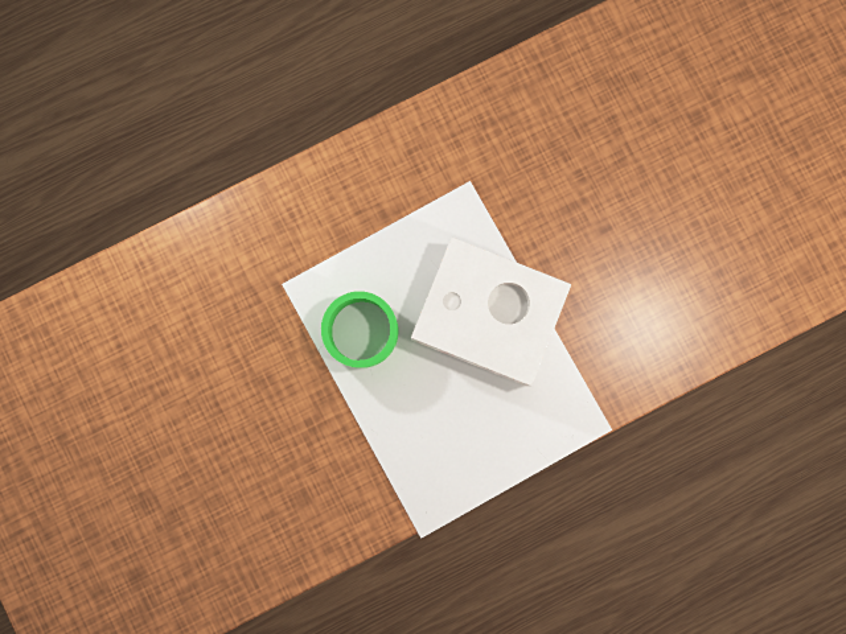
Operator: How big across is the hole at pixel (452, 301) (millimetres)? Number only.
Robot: 23
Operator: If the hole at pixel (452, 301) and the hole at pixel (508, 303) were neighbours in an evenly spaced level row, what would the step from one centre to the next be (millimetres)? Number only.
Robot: 69
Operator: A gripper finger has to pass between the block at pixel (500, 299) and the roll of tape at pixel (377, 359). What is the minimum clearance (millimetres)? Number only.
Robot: 18
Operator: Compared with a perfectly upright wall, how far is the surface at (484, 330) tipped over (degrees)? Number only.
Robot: 90
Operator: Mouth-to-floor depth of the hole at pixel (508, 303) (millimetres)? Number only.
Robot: 20
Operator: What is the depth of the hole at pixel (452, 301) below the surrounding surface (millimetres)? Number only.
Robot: 4
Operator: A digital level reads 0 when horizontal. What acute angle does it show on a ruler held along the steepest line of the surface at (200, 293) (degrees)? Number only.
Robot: 0
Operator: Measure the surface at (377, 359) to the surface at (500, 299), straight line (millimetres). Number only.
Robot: 169
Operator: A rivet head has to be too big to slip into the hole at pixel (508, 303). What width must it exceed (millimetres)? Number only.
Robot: 51
